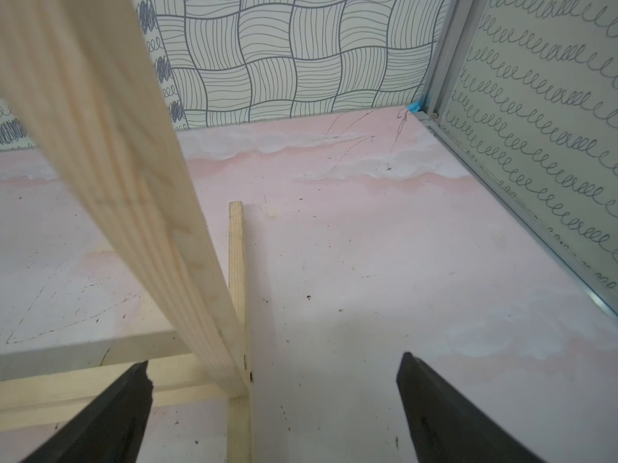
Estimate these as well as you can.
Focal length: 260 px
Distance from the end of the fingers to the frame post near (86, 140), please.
8.9 centimeters.
